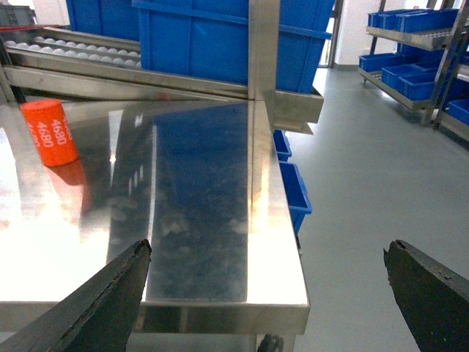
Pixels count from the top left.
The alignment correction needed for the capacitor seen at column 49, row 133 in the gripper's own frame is 0.270m to the left and 0.070m down.
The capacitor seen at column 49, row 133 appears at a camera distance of 0.393m.
